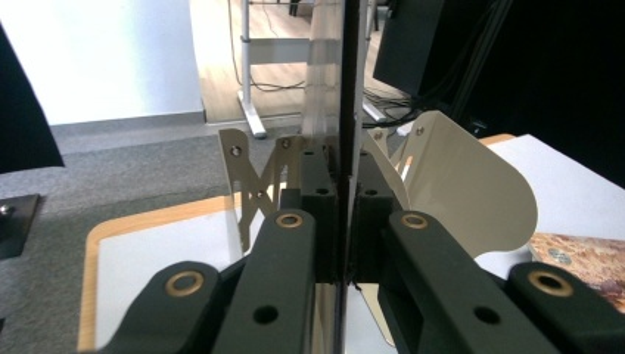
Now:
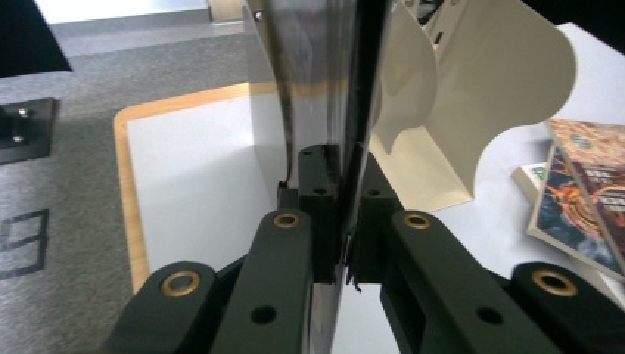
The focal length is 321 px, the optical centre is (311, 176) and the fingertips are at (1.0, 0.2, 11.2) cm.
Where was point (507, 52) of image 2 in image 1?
[473, 178]
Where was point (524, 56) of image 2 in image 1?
[488, 184]
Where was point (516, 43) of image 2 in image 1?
[479, 171]
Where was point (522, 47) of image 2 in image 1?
[485, 176]
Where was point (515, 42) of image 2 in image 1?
[478, 170]
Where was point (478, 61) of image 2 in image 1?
[448, 182]
